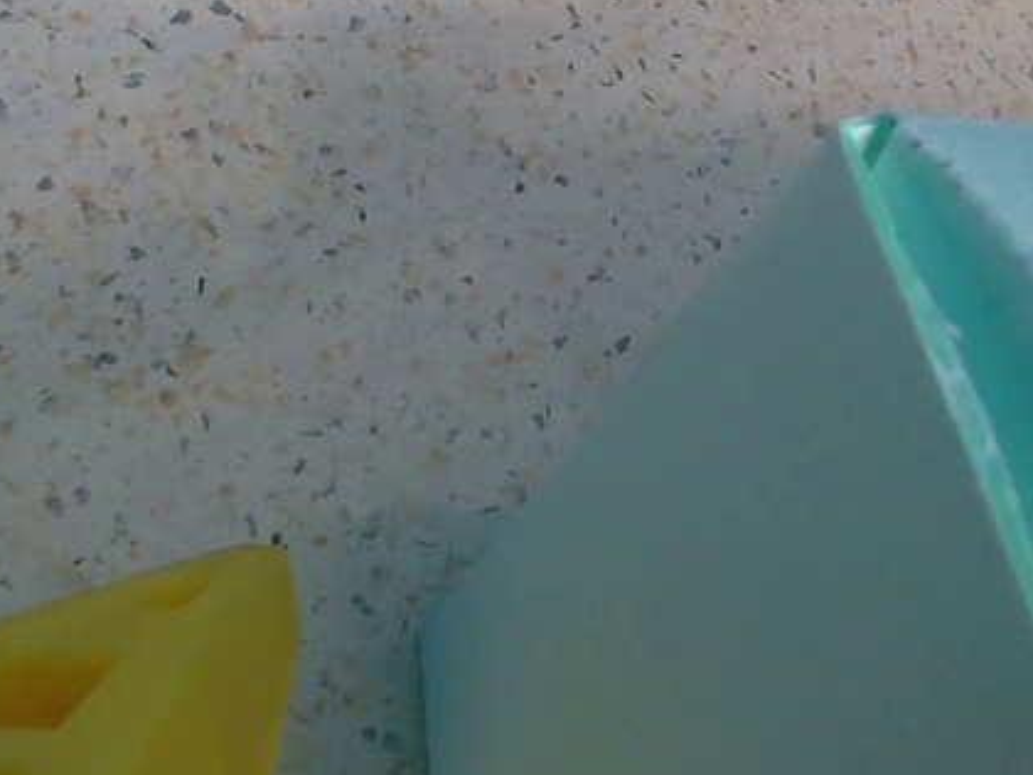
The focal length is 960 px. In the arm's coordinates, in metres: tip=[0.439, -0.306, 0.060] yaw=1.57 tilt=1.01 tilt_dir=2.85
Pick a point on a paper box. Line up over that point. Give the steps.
Paper box: at (793, 569)
Where the gripper would land: (536, 596)
Gap right in the image ≈ 0.004 m
Gap up in the image ≈ -0.002 m
Image right, in the arm's axes = (cos(yaw), sin(yaw)) = (cos(1.57), sin(1.57)) = (0.001, 1.000)
Image up, in the arm's axes = (-sin(yaw), cos(yaw)) = (-1.000, 0.001)
Move = gap right × image right + gap up × image up = 0.004 × (0.001, 1.000) + (-0.002) × (-1.000, 0.001) = (0.002, 0.004) m
New position = tip + move = (0.439, -0.306) + (0.002, 0.004) = (0.441, -0.302) m
Length of the move = √(0.002² + 0.004²) = 0.004 m
Lined up already (within 0.02 m)? 0.004 < 0.02, so yes
